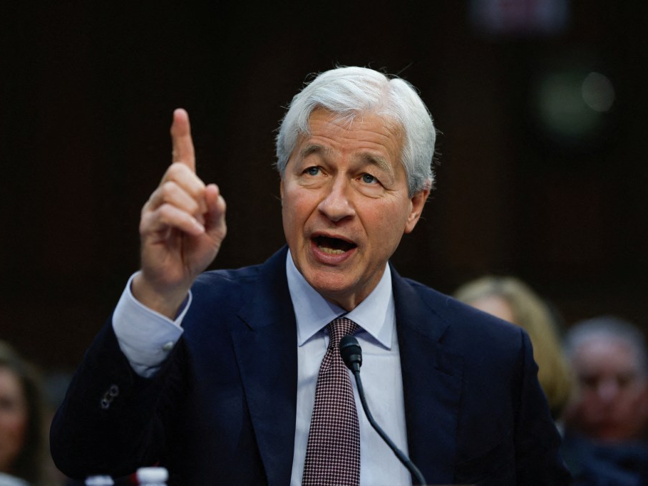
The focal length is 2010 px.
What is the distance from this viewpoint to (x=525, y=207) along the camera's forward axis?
45.8ft

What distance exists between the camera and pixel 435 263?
45.4ft

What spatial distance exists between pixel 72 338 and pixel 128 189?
1.16 metres

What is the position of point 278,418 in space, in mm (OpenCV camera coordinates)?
(-96, 370, 4239)

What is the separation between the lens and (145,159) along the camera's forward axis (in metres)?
13.9

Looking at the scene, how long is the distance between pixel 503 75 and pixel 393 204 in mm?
9213

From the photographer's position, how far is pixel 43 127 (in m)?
13.9

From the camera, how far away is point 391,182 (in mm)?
4687

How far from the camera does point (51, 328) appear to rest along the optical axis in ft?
44.3

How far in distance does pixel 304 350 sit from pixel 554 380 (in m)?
2.61

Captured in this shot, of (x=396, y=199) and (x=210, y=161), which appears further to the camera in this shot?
(x=210, y=161)

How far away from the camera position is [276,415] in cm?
425

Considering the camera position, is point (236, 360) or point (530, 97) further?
point (530, 97)

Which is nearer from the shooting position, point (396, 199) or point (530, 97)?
point (396, 199)

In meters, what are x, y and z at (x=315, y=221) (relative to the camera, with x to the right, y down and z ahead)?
(-0.02, -0.05, 4.48)

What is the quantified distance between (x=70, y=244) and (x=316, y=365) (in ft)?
31.5

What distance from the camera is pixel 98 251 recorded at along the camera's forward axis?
45.5 ft

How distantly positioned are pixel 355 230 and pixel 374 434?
0.47 meters

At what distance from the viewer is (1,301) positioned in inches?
532

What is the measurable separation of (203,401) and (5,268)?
381 inches

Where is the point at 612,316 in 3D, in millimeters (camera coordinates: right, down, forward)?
(1892, 484, 13171)
